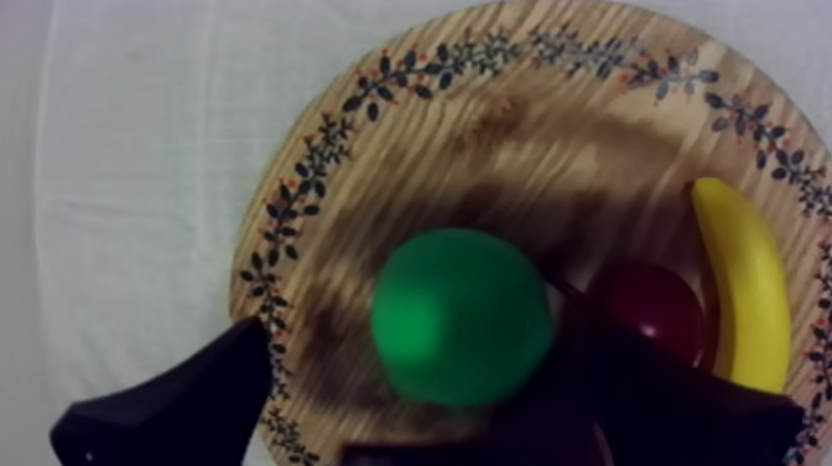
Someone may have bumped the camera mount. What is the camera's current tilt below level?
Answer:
About 73 degrees.
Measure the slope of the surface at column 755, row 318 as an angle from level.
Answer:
About 21 degrees.
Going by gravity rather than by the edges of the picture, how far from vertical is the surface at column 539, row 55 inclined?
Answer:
About 85 degrees.
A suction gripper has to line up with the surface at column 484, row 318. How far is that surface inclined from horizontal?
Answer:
About 22 degrees.
